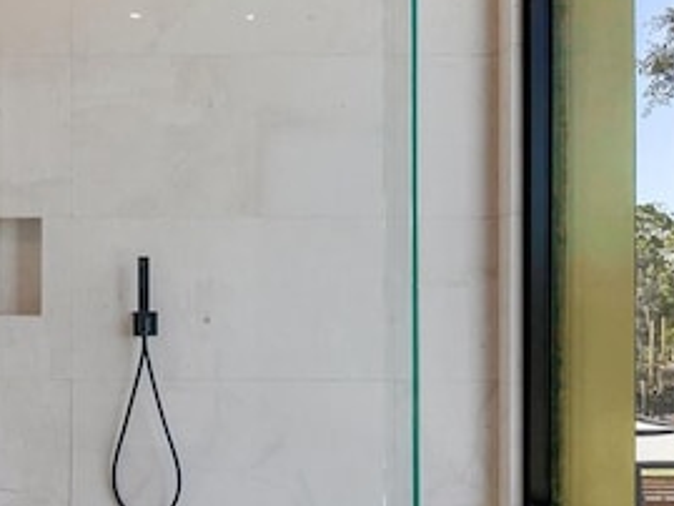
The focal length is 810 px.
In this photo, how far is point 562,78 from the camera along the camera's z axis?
2.13 metres

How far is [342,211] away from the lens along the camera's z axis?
1.75 m

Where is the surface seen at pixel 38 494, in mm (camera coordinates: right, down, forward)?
(-640, 521, 1647)

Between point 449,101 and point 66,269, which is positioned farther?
point 449,101

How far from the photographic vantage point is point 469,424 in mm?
2235

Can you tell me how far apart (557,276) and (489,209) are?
264 mm

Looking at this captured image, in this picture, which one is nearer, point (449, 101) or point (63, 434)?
point (63, 434)

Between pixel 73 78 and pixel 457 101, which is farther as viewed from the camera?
pixel 457 101

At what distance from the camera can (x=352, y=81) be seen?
176 cm

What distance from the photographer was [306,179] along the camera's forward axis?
68.8 inches

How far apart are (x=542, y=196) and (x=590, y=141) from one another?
0.22 m

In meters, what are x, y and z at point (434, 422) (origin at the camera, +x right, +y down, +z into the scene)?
(0.25, 0.45, 2.23)

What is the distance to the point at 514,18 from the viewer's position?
222 centimetres

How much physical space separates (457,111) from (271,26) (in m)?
0.69

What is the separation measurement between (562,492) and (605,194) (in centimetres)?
73

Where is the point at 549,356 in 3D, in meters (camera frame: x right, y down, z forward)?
(0.51, 0.26, 2.14)

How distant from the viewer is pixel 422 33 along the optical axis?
7.43ft

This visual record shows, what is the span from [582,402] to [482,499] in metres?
0.42

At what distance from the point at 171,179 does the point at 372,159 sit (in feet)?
1.38

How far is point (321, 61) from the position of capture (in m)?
1.77

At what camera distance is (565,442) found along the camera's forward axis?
6.81ft
